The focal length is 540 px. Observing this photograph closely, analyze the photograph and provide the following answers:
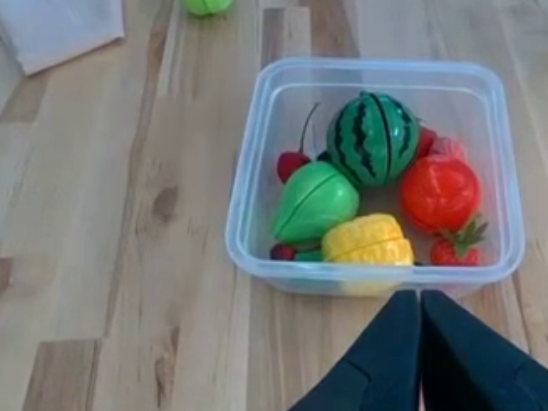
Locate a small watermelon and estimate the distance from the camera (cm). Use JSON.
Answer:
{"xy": [374, 133], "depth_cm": 36.2}

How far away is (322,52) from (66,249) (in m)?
0.264

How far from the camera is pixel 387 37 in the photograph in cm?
49.4

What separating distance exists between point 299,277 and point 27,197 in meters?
0.236

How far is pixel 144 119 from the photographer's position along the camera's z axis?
469 mm

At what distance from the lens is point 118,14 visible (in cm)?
53.8

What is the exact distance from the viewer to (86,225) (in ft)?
1.365

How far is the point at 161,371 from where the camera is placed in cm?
34.5

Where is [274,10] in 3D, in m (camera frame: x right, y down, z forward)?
(0.002, -0.186, 0.533)

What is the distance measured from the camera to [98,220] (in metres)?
0.417

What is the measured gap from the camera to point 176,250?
1.290 ft

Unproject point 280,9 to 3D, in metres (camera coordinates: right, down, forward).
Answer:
(0.009, -0.187, 0.532)

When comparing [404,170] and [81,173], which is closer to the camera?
[404,170]

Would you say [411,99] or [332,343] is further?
[411,99]

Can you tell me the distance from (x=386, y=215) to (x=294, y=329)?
0.306 ft

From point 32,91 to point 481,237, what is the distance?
0.392m

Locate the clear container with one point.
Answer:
[379,89]

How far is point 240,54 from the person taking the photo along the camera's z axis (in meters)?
0.502

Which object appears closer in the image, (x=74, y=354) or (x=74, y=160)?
(x=74, y=354)
